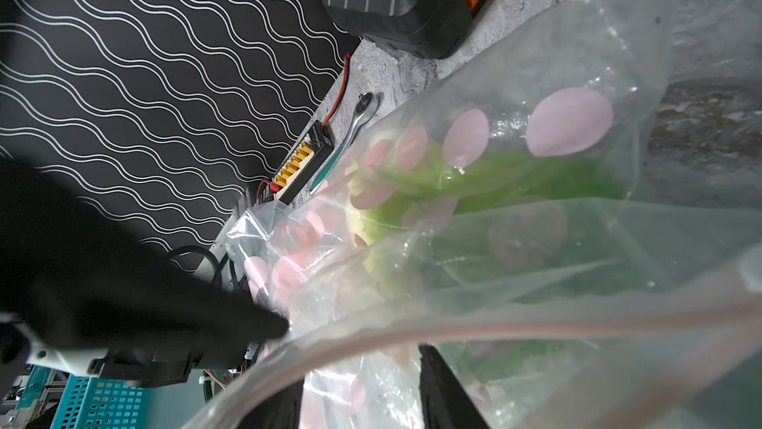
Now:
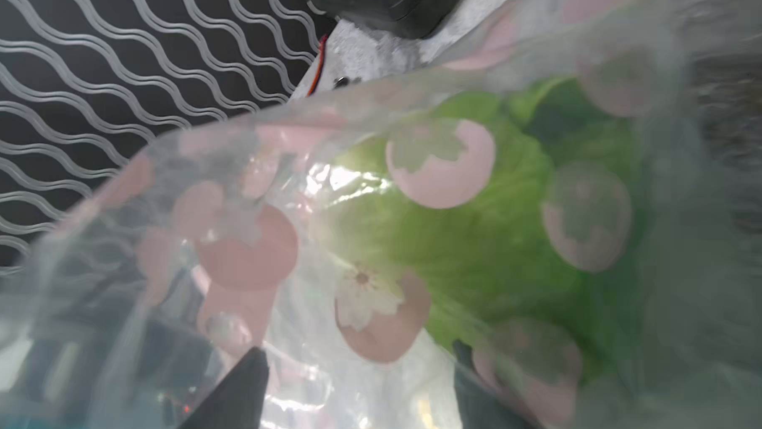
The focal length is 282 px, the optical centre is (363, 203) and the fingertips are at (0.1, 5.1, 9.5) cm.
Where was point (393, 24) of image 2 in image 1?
[413, 46]
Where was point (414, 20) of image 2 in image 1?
[432, 43]
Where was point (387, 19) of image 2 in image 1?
[408, 42]
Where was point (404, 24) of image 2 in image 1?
[423, 47]
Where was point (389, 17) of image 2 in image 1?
[409, 41]
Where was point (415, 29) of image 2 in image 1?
[433, 50]
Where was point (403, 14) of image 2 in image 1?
[422, 39]
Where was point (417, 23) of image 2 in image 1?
[435, 46]
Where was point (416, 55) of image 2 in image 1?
[434, 73]
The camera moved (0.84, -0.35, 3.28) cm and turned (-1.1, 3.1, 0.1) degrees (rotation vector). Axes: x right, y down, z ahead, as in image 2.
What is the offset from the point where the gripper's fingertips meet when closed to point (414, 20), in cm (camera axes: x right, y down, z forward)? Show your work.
In image 1: (432, 43)
Lens distortion: small
Without the rotation = (432, 43) rotated by (1.1, -3.1, -0.1) degrees = (416, 38)
Parallax in y = 38 − 20 = 18 px
Pixels from centre = 38 − 203 = -165 px
Depth = (focal length × move down − pixels from centre × move ahead) ÷ parallax = (282 × (-0.35) − (-165) × 3.28) ÷ 18 = (-98.7 − (-541.2)) ÷ 18 = 442.5 ÷ 18 = 24.6 cm
Right of the camera ≈ 4.5 cm
Down from the camera ≈ -14.9 cm
Offset = (right, down, depth) − fingertips = (4.5, -14.9, 24.6) − (0.1, 5.1, 9.5) = (4.4, -20.0, 15.1) cm
Between the fingers? no
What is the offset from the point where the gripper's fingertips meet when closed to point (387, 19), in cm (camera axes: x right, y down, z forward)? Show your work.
In image 1: (408, 42)
Lens distortion: small
Without the rotation = (408, 42) rotated by (1.1, -3.1, -0.1) degrees = (393, 36)
Parallax in y = 36 − 19 = 17 px
Pixels from centre = 36 − 203 = -167 px
Depth = (focal length × move down − pixels from centre × move ahead) ÷ parallax = (282 × (-0.35) − (-167) × 3.28) ÷ 17 = (-98.7 − (-547.76)) ÷ 17 = 449.06 ÷ 17 = 26.4 cm
Right of the camera ≈ 2.3 cm
Down from the camera ≈ -16.1 cm
Offset = (right, down, depth) − fingertips = (2.3, -16.1, 26.4) − (0.1, 5.1, 9.5) = (2.2, -21.2, 16.9) cm
Between the fingers? no
